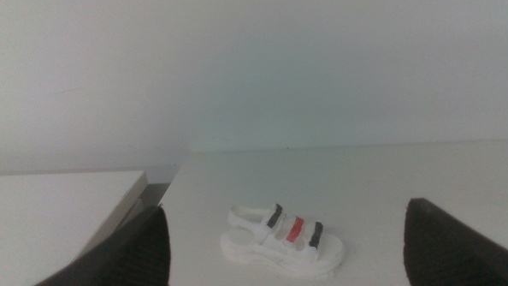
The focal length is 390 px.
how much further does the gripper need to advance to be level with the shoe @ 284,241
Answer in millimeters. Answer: 213 millimeters.
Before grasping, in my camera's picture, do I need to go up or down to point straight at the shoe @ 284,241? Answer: Down.
